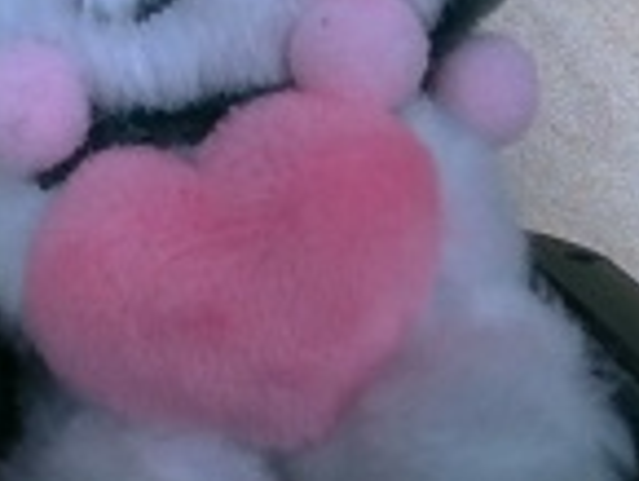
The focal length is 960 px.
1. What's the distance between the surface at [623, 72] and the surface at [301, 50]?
7.3 cm
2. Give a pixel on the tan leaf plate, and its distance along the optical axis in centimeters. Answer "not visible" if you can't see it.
not visible
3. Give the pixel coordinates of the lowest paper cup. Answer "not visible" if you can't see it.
not visible
